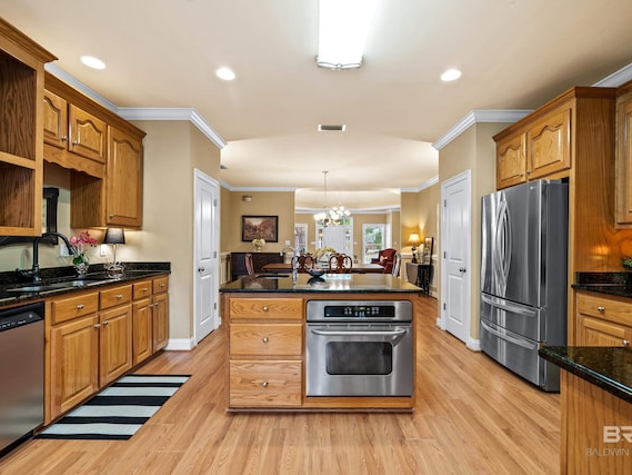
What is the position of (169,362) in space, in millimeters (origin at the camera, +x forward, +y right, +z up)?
(3455, -1474, -1251)

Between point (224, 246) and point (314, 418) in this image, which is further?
point (224, 246)

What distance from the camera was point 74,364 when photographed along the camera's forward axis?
2.39 m

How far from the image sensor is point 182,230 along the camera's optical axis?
12.5 feet

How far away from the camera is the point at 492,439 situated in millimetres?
2076

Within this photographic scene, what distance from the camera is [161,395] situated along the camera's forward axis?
8.87 ft

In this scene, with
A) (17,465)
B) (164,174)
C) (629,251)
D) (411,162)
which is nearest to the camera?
(17,465)

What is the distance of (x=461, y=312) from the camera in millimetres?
4117

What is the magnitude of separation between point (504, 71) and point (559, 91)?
32.6 inches

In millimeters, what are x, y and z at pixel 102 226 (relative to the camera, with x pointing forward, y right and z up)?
(3238, -2002, 105)

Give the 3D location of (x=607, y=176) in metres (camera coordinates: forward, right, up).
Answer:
(2.70, 2.34, 0.49)

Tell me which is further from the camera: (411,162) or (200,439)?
(411,162)

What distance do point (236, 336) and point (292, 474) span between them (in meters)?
0.90

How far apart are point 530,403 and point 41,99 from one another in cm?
408

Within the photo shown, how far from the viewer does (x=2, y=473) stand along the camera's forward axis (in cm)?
182

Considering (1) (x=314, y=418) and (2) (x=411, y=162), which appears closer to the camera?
(1) (x=314, y=418)

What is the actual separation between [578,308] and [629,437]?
95.1 inches

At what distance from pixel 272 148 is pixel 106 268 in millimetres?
2872

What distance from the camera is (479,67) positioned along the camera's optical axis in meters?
2.83

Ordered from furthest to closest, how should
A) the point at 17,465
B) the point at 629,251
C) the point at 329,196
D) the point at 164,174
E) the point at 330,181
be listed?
the point at 329,196, the point at 330,181, the point at 164,174, the point at 629,251, the point at 17,465

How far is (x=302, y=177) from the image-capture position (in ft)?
25.0

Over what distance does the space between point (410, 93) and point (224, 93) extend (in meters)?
1.84

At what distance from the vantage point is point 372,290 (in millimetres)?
2298
